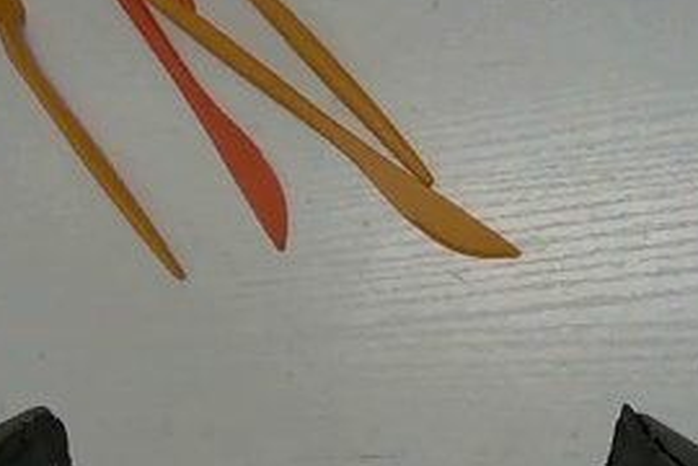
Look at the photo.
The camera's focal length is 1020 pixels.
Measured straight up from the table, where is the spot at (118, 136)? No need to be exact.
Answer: 0 mm
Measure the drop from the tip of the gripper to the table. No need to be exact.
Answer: 187 mm
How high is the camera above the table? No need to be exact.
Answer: 328 mm
